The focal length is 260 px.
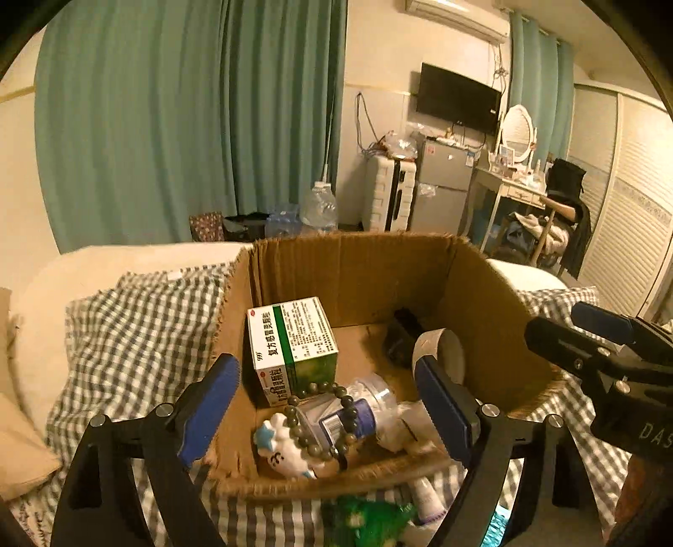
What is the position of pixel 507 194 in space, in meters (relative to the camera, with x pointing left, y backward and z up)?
(-1.308, -1.442, 0.673)

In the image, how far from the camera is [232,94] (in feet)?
4.852

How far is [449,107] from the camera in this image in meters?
1.446

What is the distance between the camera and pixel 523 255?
133.8 cm

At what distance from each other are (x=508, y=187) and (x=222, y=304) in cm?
198.6

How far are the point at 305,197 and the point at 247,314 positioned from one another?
1.462m

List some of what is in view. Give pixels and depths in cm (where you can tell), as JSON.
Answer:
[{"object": "blue label", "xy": [364, 415], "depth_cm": 21.4}, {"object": "green packet", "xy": [366, 522]}, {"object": "white tube", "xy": [425, 492], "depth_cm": 18.2}, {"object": "green-and-white medicine box", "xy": [294, 341], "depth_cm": 23.6}, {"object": "blue star", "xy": [286, 454], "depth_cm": 19.4}, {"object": "bead bracelet", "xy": [319, 420]}]

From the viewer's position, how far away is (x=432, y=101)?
1438mm

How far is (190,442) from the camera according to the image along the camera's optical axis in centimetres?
6.2

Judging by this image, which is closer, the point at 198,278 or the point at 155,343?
the point at 155,343

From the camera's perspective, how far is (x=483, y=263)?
0.838 ft

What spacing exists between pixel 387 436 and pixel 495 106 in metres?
2.363

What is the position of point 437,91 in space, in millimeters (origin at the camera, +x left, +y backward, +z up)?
(-826, -1381, 1457)

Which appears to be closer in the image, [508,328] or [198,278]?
[508,328]

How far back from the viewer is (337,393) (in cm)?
22.5

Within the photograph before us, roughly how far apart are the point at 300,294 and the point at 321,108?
1864 millimetres

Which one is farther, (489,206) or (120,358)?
(489,206)

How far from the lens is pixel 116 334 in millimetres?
265
